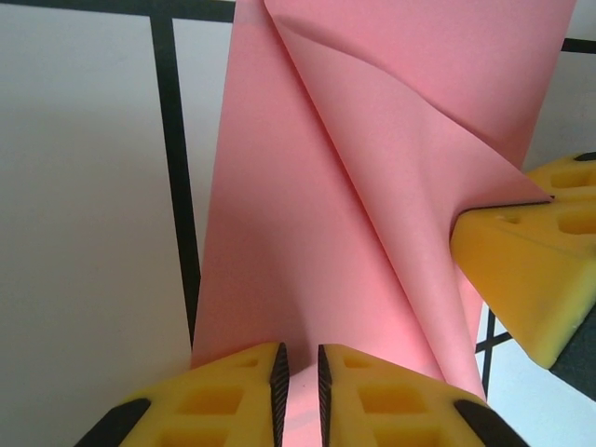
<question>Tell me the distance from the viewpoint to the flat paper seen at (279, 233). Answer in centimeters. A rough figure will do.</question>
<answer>Approximately 9 cm.</answer>
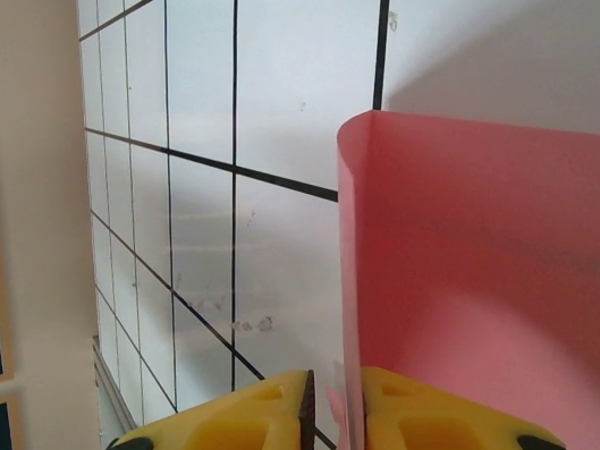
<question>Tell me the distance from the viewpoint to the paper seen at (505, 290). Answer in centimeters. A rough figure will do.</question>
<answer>Approximately 11 cm.</answer>
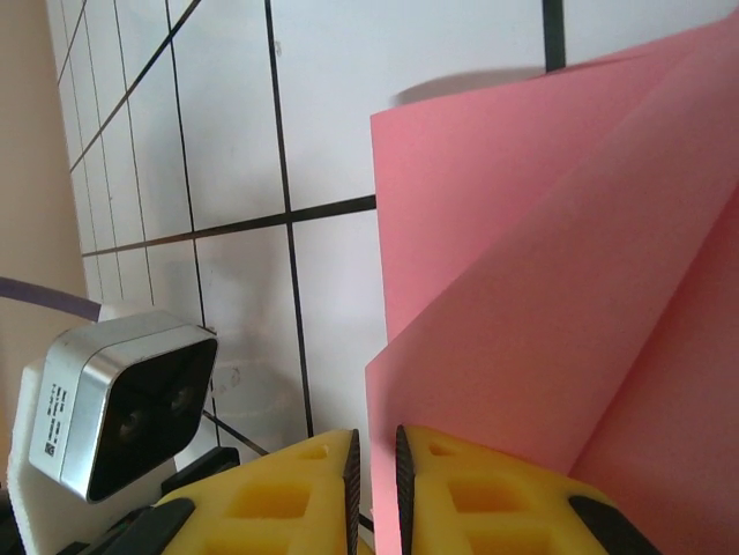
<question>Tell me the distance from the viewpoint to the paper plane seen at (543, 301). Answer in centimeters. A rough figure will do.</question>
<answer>Approximately 7 cm.</answer>
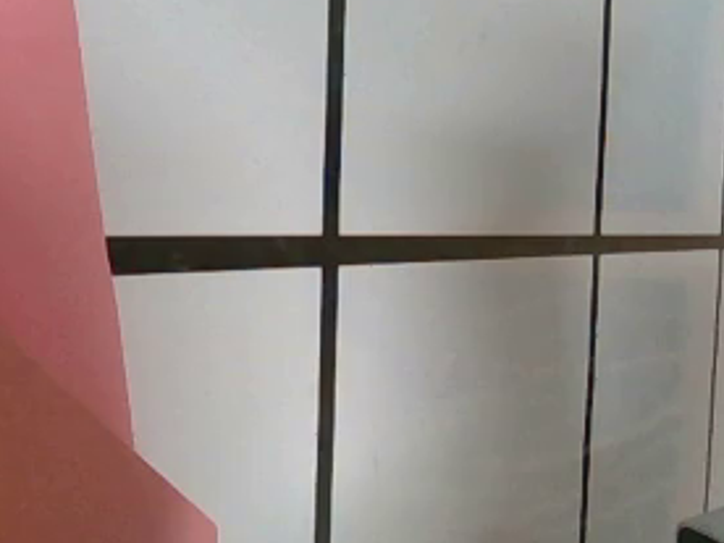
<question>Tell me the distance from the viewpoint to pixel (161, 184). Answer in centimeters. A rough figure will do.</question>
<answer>Approximately 11 cm.</answer>
